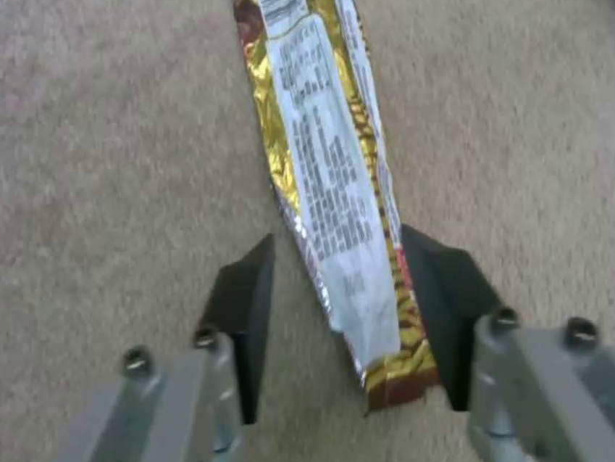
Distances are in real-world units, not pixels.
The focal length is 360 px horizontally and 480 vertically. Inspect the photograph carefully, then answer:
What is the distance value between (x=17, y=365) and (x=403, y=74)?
0.695ft

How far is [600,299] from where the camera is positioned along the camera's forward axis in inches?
7.53

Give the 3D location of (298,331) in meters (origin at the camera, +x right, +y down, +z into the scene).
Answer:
(-0.004, 0.033, 0.159)

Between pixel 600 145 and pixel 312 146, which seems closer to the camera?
pixel 312 146

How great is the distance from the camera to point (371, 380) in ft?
0.49

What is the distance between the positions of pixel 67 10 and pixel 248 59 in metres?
0.09

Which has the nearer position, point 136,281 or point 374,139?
point 136,281

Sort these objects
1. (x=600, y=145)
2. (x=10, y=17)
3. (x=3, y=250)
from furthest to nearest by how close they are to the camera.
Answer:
(x=600, y=145) → (x=10, y=17) → (x=3, y=250)

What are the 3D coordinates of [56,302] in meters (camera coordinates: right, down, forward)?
(-0.101, 0.022, 0.145)

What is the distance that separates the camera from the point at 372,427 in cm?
15.4

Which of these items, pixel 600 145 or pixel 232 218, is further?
pixel 600 145

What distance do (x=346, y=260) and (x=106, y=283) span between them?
102 millimetres

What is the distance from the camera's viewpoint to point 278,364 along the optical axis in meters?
0.15

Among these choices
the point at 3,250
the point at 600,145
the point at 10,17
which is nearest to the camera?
the point at 3,250

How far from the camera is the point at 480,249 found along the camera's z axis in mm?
186

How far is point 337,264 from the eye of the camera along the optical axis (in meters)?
0.16

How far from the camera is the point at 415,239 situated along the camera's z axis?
0.11 meters

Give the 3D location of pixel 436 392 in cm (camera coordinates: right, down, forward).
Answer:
(5.9, 5.5, 16.3)

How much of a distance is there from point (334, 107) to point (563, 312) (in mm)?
145

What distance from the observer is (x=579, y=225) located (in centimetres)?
20.2

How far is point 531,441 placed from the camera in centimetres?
6.3

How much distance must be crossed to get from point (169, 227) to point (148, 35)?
83 millimetres

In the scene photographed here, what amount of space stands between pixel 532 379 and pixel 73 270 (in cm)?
16.2
